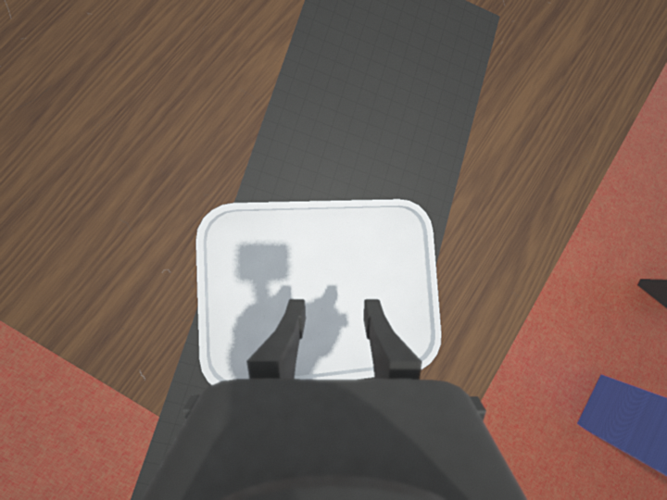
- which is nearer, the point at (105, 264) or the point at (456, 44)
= point at (105, 264)
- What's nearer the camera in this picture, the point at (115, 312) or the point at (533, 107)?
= point at (115, 312)
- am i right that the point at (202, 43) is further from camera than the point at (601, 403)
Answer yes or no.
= No.
